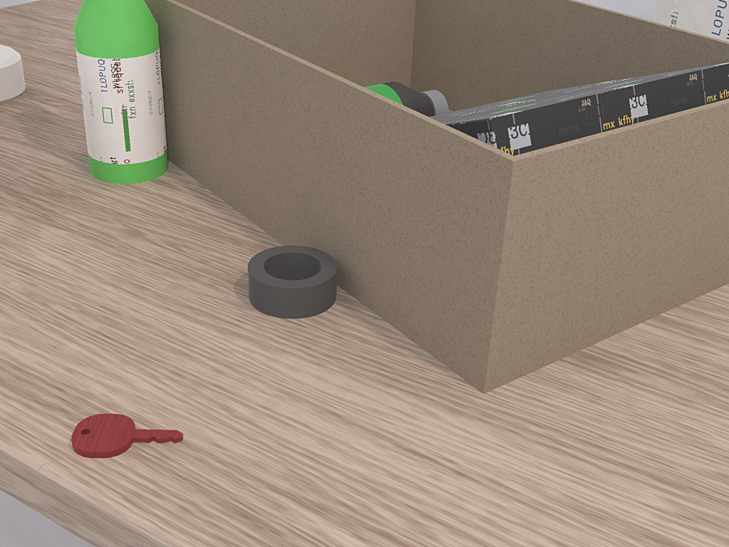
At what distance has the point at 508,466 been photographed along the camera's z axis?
38.9 cm

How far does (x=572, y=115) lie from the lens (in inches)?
18.07

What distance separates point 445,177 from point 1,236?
298mm

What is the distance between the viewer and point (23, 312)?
48.1 centimetres

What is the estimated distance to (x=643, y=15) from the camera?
380.2 centimetres

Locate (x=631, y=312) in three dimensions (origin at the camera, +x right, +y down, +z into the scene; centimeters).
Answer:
(14.3, 2.1, 48.5)

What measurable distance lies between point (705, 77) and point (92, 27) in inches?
14.96

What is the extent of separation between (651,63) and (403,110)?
0.859ft

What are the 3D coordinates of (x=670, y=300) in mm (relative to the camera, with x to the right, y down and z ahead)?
(172, 15, 505)

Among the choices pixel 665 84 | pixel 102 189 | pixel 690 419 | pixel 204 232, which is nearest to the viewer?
pixel 690 419

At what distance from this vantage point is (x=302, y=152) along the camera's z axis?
1.678 feet

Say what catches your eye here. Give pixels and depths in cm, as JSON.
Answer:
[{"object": "key", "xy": [114, 436], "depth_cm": 39.1}]

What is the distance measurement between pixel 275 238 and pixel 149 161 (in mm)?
128

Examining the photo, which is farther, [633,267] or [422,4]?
[422,4]

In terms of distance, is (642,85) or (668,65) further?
(668,65)

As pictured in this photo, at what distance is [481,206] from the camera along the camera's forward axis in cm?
39.9

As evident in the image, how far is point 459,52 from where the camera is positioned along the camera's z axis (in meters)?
0.760

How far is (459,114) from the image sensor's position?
21.55 inches
